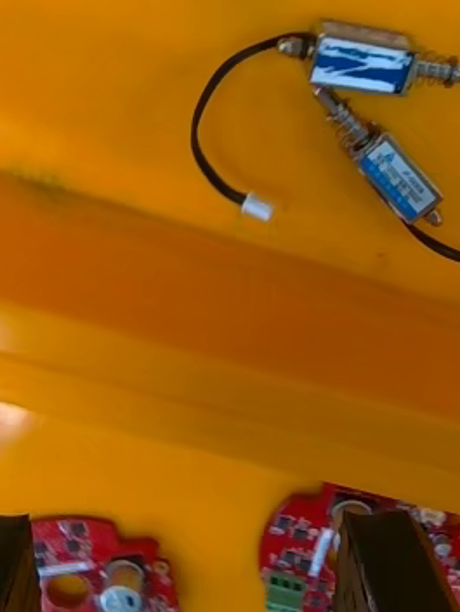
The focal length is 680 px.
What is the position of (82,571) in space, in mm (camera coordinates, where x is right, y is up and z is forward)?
(-63, -111, 301)

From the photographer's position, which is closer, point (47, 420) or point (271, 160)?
point (271, 160)

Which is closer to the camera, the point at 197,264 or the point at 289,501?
the point at 197,264

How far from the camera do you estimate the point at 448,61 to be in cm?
19.7

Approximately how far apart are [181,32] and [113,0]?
22mm

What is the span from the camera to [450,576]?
0.301 meters

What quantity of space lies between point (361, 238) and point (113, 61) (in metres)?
0.101

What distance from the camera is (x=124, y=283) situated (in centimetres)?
19.0

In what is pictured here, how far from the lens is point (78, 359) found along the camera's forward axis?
17.5 cm

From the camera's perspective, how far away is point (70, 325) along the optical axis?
0.557ft

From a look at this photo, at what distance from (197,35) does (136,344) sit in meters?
0.093

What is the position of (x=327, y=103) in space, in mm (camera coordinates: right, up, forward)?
(29, 60, 199)

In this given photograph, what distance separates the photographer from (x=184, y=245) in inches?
8.60

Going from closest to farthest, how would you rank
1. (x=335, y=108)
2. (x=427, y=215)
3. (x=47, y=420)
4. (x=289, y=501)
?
(x=335, y=108) → (x=427, y=215) → (x=47, y=420) → (x=289, y=501)

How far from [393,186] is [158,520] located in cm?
17.3

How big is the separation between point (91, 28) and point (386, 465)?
15.1cm

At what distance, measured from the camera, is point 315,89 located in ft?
0.648

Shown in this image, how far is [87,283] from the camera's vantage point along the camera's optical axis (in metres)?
0.184

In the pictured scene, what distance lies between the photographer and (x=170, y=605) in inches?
12.11

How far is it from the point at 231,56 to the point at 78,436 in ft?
0.512

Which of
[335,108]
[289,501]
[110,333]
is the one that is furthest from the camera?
[289,501]

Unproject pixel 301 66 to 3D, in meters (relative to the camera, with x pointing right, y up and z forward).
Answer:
(0.022, 0.073, 0.201)

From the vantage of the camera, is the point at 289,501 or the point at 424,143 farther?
the point at 289,501
